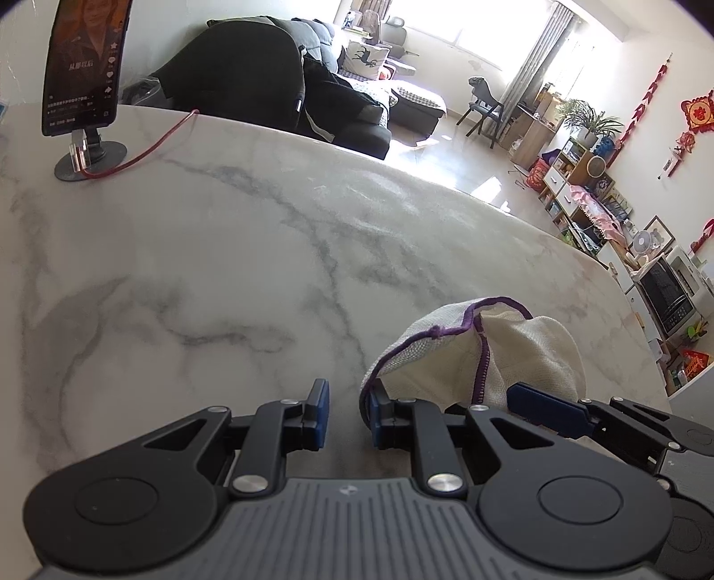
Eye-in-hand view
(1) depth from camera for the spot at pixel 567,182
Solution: 250.0cm
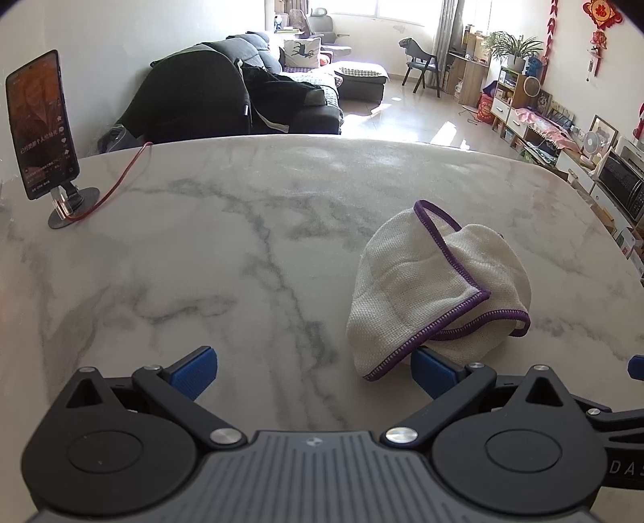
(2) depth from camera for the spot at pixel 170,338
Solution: 18.1cm
